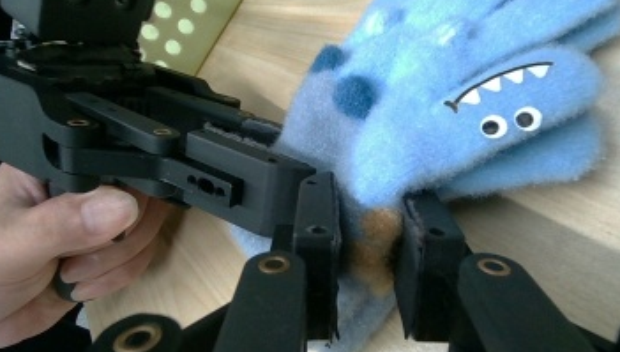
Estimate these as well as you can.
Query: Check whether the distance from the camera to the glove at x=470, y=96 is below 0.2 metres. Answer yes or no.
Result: yes
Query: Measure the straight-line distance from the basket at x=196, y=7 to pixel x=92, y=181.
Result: 15.1 centimetres
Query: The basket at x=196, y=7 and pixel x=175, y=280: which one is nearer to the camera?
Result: pixel x=175, y=280
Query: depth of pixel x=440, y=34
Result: 9.9 centimetres
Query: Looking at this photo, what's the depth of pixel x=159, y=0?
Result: 22.3 centimetres
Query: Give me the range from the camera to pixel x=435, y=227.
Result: 7.2 centimetres
